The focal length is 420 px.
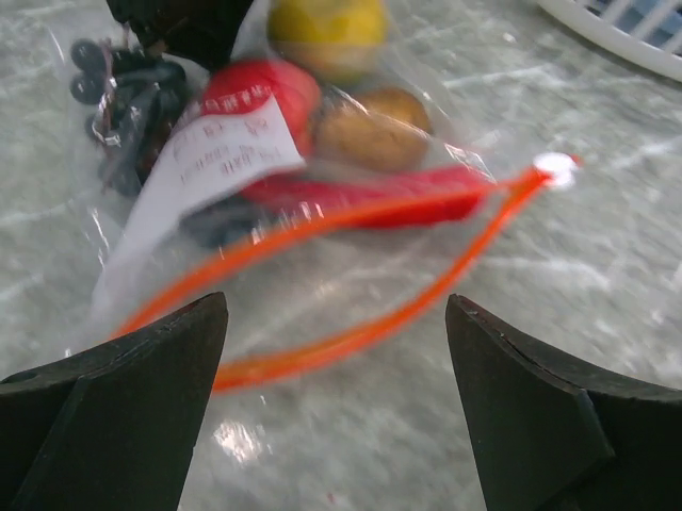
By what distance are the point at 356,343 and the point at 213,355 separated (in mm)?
114

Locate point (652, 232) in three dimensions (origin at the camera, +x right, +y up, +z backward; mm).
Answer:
(195, 13, -267)

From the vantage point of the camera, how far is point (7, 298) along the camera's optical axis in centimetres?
24.2

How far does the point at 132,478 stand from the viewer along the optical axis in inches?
3.50

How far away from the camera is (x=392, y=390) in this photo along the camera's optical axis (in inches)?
9.26

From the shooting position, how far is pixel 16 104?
0.908 feet

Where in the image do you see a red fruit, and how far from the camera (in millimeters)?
(261, 91), 216 millimeters

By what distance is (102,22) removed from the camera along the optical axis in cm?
29.7

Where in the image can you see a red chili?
(362, 193)

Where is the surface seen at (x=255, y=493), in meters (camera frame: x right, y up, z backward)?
(-0.050, -0.127, -0.219)

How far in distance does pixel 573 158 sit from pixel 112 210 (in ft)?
0.989

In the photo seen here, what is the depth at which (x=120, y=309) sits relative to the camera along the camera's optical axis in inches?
9.54

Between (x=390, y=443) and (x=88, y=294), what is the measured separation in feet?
0.635

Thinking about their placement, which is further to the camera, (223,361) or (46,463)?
(223,361)

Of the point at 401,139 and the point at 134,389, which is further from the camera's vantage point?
the point at 401,139

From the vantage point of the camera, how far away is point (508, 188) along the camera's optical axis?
0.892 ft

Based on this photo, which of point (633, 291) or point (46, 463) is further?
point (633, 291)

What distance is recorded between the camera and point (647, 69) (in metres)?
0.302

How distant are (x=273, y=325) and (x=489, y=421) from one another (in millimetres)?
158
